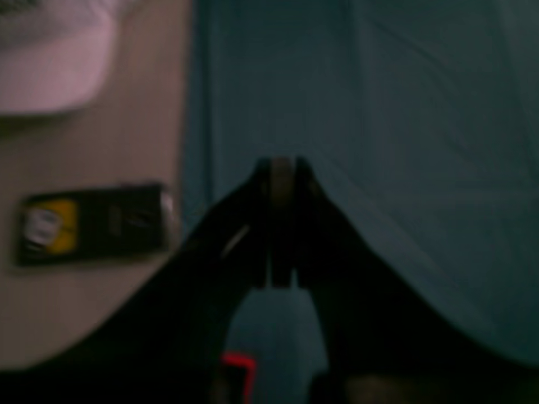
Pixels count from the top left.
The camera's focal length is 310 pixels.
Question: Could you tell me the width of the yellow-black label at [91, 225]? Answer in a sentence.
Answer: It measures about 7 cm.

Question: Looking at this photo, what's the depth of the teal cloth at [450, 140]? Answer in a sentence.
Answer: It's roughly 27 cm from the lens.

